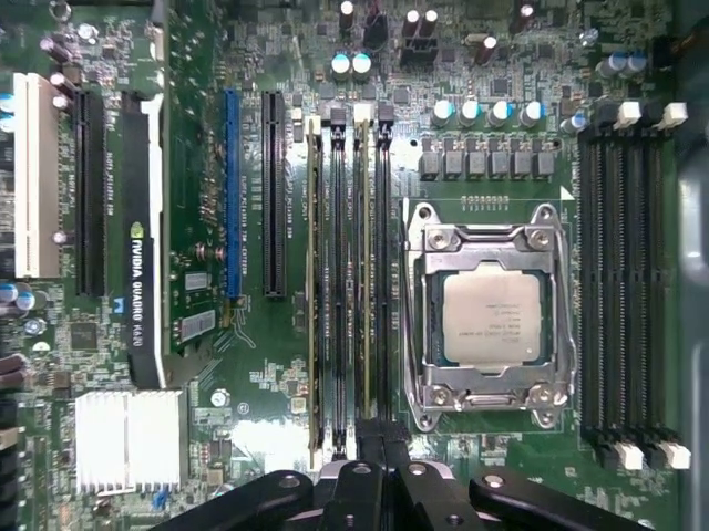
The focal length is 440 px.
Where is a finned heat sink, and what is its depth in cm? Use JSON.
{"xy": [127, 436], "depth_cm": 18.6}
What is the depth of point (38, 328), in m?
0.194
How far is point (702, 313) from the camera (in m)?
0.192
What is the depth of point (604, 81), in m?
0.202
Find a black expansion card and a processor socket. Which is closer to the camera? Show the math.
Black expansion card: at (143, 220), depth ~ 12.8 cm
Processor socket: at (492, 316), depth ~ 19.3 cm
Compare the depths: 12.8 < 19.3
Closer: black expansion card
